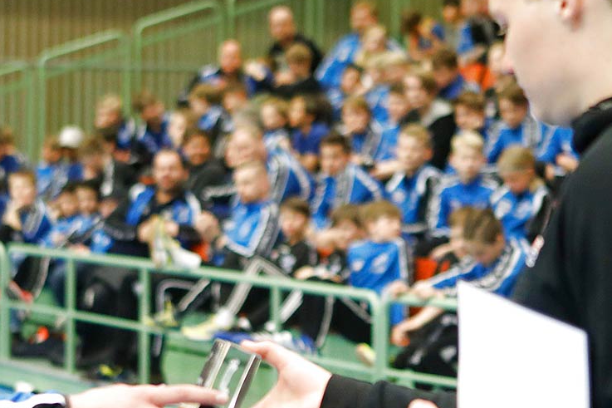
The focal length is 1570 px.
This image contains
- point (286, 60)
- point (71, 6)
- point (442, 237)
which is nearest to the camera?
point (442, 237)

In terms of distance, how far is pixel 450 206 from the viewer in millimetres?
10542

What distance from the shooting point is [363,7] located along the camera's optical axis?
585 inches

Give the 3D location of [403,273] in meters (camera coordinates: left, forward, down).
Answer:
(-0.61, 9.80, 0.44)

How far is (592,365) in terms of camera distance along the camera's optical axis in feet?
5.32

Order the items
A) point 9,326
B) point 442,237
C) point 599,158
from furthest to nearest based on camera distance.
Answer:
point 9,326, point 442,237, point 599,158

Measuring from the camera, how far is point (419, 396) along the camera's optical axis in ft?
6.24

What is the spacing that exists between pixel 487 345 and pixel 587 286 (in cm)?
19

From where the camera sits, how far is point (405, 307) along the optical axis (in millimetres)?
9806

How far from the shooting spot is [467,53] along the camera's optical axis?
588 inches

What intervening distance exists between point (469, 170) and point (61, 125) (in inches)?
339

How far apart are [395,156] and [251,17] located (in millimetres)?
6290

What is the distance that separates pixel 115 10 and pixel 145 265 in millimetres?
9769

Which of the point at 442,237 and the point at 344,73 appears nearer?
the point at 442,237

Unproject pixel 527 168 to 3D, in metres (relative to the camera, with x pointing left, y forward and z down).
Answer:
(-1.36, 9.66, -0.22)

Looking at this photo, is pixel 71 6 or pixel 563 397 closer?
pixel 563 397

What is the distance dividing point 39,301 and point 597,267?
11165mm

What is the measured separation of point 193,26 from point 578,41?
16.2 metres

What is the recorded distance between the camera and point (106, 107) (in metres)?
15.2

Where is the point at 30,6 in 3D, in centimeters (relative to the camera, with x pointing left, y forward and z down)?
(331, 1890, -237)

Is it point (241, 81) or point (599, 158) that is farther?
point (241, 81)

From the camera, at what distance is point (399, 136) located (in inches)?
448

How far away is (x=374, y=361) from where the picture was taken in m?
8.29
